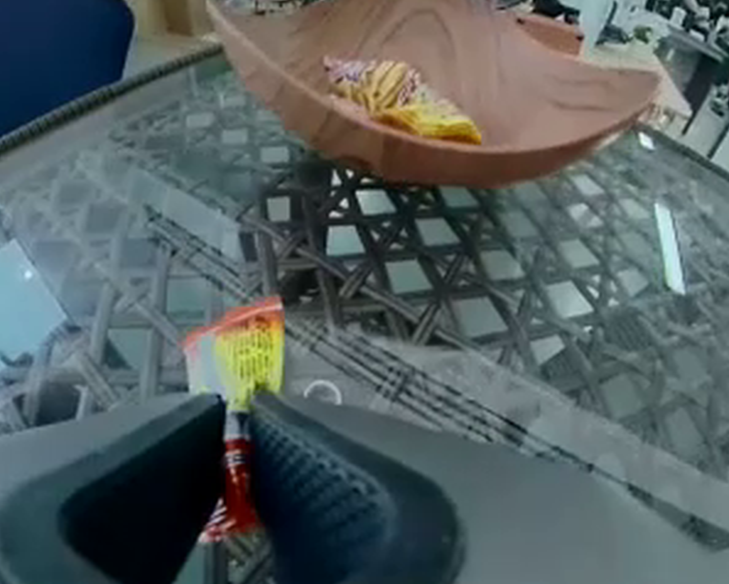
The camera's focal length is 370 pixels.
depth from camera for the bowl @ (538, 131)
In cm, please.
about 22.4 centimeters
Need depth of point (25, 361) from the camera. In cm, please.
about 13.0 centimeters
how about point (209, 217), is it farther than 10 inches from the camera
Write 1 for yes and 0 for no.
0
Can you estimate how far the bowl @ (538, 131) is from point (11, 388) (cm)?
about 32.5 centimeters
